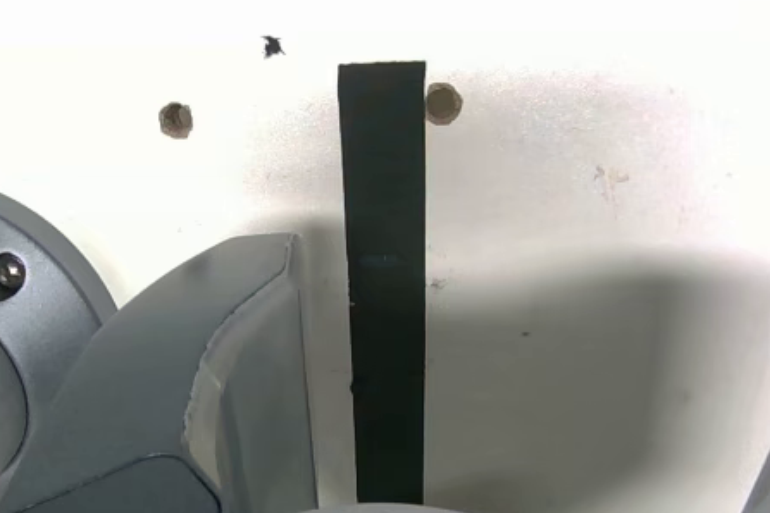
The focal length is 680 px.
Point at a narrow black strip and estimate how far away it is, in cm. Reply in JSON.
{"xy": [379, 97], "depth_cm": 15.7}
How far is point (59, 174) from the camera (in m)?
0.177
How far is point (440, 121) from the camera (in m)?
0.157
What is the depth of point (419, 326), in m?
0.180
